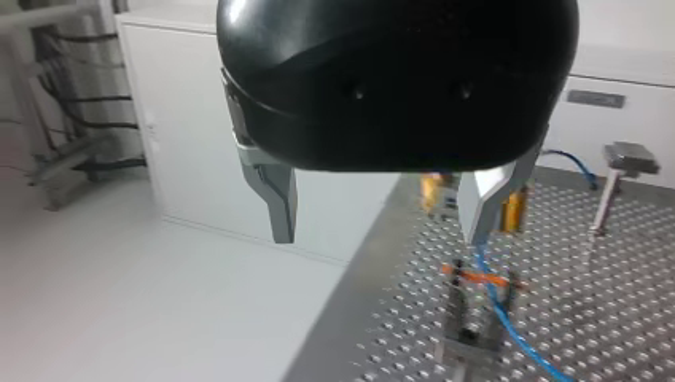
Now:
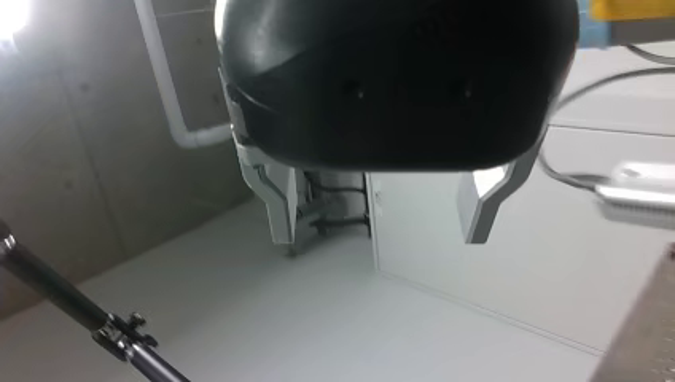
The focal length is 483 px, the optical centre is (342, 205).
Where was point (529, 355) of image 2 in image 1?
[315, 278]
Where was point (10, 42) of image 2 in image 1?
out of view
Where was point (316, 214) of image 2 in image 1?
[81, 155]
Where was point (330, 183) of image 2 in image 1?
[97, 118]
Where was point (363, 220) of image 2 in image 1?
[142, 161]
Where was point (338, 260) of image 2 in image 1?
[113, 206]
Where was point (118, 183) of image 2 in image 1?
out of view
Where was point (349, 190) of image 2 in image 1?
[121, 126]
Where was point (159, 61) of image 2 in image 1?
out of view
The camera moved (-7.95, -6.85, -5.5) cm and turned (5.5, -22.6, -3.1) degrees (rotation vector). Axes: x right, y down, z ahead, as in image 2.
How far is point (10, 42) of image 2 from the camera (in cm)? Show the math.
In image 1: out of view, so can't triangulate
Estimated depth ≈ 184.8 cm
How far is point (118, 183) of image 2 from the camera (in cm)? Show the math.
In image 1: out of view, so can't triangulate
Estimated depth ≈ 226.1 cm
